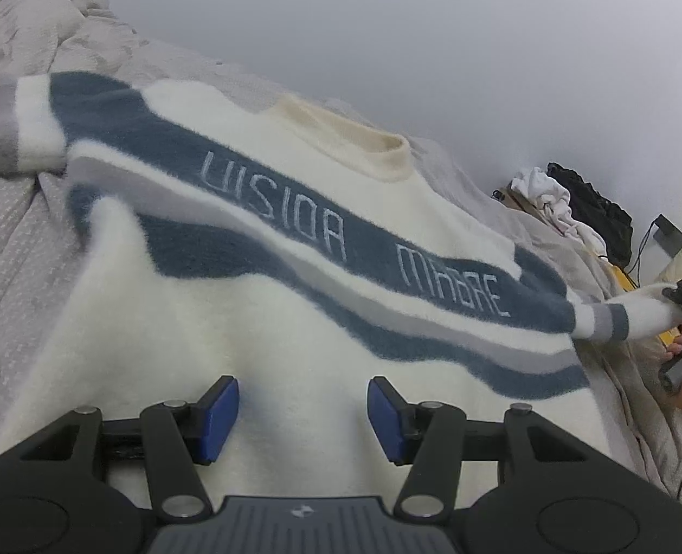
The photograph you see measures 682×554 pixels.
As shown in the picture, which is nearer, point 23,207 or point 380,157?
point 23,207

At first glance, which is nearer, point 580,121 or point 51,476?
point 51,476

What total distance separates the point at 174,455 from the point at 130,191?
6.42 inches

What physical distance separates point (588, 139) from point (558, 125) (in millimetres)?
136

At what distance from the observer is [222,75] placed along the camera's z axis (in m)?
0.572

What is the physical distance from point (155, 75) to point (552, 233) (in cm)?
74.7

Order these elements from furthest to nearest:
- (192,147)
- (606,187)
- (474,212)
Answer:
(606,187) → (474,212) → (192,147)

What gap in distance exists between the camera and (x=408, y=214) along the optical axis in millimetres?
457

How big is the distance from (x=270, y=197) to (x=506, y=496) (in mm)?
288

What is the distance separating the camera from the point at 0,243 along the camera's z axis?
0.172 m

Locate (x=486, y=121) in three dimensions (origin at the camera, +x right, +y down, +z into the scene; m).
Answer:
(0.434, -0.458, 1.084)

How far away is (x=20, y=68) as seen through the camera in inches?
11.15

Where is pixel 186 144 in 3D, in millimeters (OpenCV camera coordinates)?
(-118, -104, 286)

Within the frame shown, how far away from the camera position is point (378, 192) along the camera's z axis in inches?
17.76

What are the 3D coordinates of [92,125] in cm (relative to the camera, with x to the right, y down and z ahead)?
(-17.3, -11.1, 23.5)

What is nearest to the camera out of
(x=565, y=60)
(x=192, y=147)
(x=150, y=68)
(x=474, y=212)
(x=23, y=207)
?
(x=23, y=207)

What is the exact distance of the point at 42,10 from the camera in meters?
0.347

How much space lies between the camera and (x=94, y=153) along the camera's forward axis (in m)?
0.190

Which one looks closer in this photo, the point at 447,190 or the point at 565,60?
the point at 447,190

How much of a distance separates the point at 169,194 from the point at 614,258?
130.6 centimetres

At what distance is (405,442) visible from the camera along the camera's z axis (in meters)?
0.101

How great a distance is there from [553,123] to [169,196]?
4.050ft

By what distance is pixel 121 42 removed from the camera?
459 millimetres
